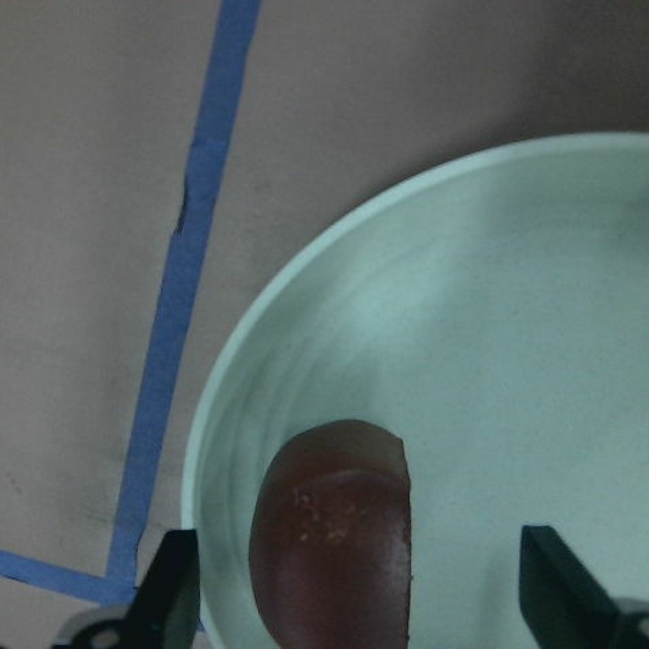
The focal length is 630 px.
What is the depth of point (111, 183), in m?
0.172
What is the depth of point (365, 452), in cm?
15.6
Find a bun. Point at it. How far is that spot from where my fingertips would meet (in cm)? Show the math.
Where the fingertips would meet: pixel (356, 551), depth: about 16.0 cm
Bun: pixel (331, 534), depth: about 14.5 cm
Forward = object depth - fingertip depth = 14.5 - 16.0 = -1.5 cm
Right of the fingertips: about -0.7 cm
Down from the fingertips: about -0.9 cm
Straight-line distance = sqrt(forward^2 + right^2 + down^2) = sqrt((-1.5)^2 + (-0.7)^2 + (-0.9)^2) = 1.9 cm
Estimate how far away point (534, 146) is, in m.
0.134
